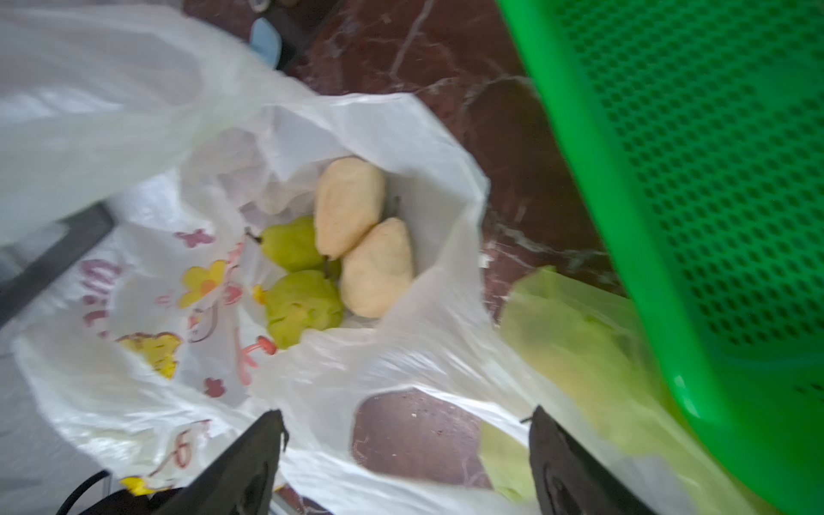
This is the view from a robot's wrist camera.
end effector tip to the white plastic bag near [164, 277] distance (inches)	6.9
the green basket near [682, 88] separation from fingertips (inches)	10.7
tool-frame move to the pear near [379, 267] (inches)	left by 0.9; down by 1.1; forward by 6.1
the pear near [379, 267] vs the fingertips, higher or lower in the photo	higher
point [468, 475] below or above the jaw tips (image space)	below
